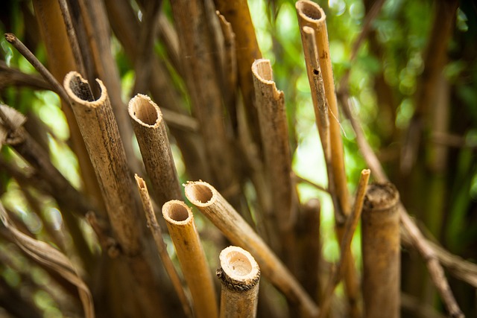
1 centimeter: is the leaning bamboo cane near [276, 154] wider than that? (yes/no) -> Yes
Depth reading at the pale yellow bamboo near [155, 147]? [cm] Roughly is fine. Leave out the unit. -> 57
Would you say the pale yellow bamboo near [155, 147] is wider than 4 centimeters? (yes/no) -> No
